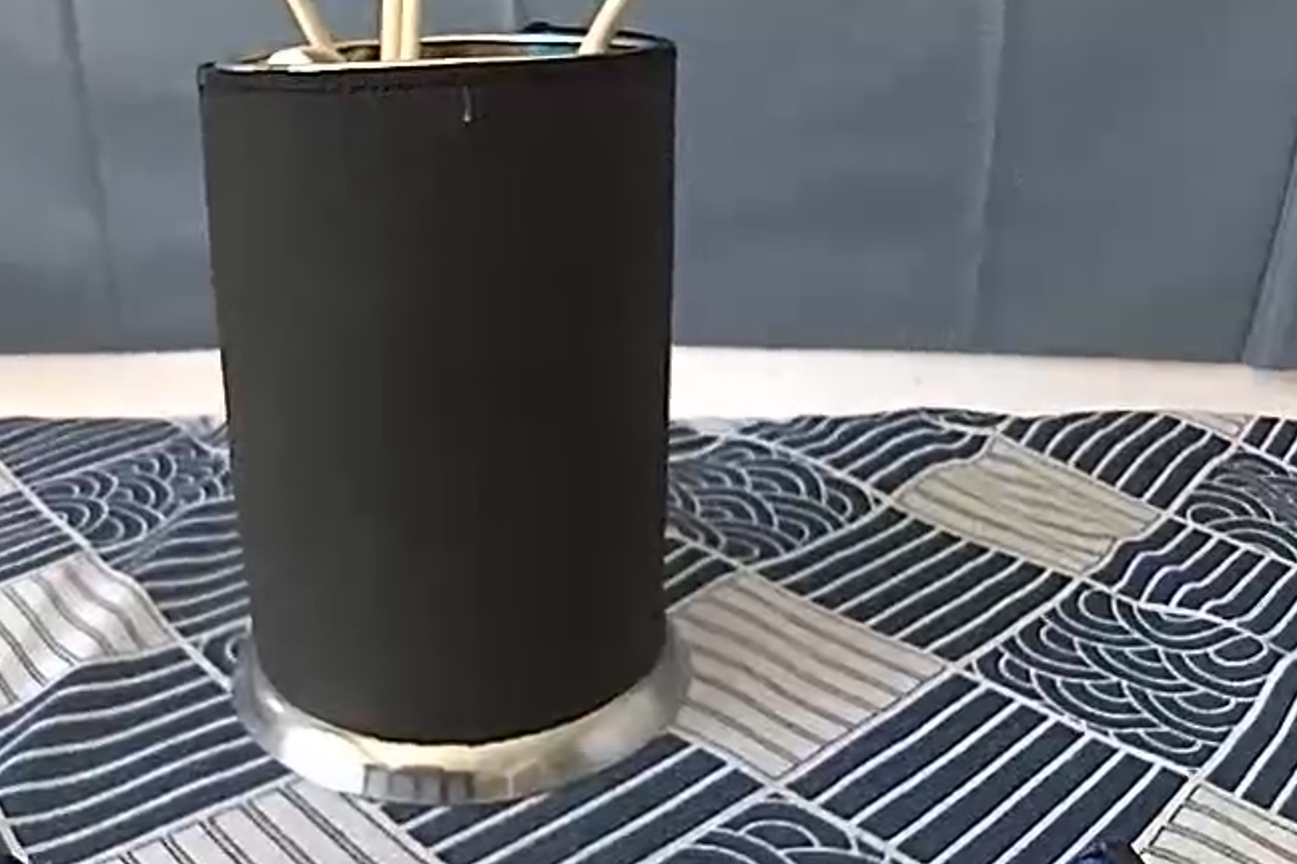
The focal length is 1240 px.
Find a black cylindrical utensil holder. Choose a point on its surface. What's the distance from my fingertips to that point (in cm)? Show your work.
Where the fingertips would meet: pixel (547, 855), depth ≈ 12.9 cm
Black cylindrical utensil holder: pixel (446, 243), depth ≈ 23.1 cm
Forward = object depth - fingertip depth = 23.1 - 12.9 = 10.2 cm
Right of the fingertips ≈ -1.9 cm
Down from the fingertips ≈ -8.8 cm
Distance = √(forward² + right² + down²) = √(10.2² + (-1.9)² + (-8.8)²) = 13.6 cm
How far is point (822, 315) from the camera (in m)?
0.530
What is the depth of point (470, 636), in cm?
26.7
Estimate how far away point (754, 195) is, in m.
0.508
